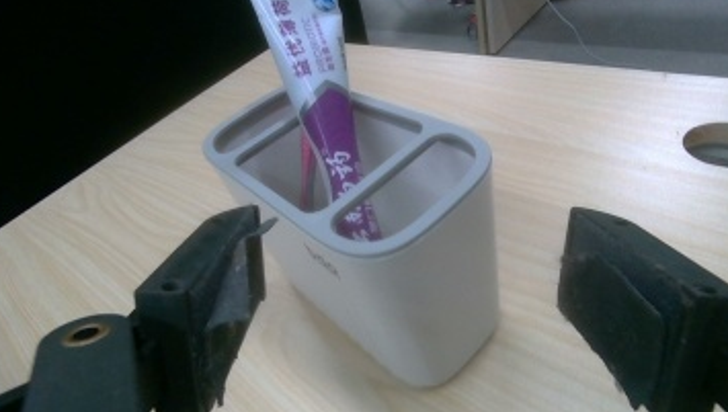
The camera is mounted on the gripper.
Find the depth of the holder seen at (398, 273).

16.0 centimeters

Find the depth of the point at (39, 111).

65.9 centimeters

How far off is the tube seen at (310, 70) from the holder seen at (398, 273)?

10.9 centimeters

